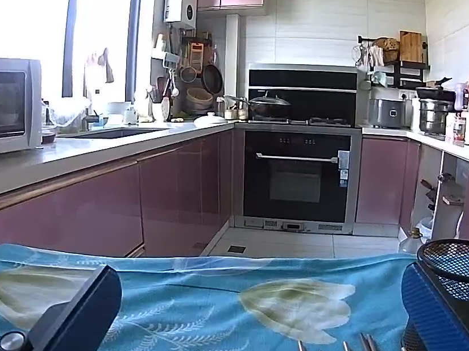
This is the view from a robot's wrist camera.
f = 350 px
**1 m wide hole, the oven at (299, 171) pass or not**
Yes.

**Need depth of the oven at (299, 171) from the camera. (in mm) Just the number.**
2484

